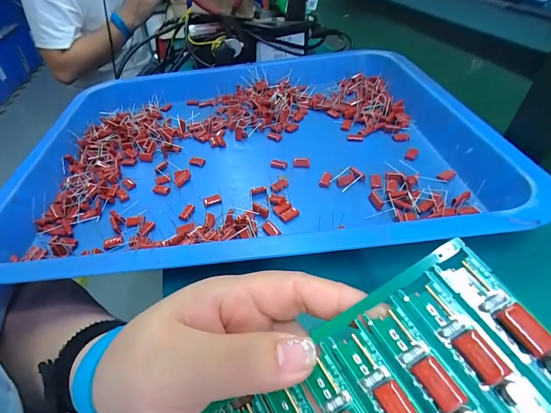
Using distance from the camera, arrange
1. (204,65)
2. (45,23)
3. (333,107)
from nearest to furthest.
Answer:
(333,107)
(204,65)
(45,23)

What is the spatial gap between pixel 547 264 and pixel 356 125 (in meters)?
0.206

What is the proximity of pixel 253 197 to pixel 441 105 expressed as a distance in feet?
0.715

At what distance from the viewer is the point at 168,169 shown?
1.027ft

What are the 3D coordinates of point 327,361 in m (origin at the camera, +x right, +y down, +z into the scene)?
(0.020, 0.061, 0.127)

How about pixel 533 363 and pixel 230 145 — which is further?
pixel 230 145

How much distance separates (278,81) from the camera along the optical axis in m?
0.432

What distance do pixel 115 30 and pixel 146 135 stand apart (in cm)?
65.6

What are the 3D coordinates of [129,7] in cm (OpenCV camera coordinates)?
(-39.6, -53.9, 82.2)

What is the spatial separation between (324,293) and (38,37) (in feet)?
3.134

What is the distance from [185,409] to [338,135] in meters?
0.297

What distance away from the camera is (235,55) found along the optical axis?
452 mm

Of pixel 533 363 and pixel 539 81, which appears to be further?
pixel 539 81

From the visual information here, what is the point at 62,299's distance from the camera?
23.5 centimetres

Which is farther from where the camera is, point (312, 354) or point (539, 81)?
point (539, 81)

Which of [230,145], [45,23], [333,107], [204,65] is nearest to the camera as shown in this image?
[230,145]

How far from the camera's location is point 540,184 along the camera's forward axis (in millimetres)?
234

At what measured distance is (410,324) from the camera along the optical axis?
12.5cm

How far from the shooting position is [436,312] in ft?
0.408

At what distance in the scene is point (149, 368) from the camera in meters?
0.118

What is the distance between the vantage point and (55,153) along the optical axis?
1.047ft

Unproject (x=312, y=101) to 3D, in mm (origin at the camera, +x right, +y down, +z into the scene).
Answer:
(45, -131, 399)

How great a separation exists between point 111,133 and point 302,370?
1.119 ft
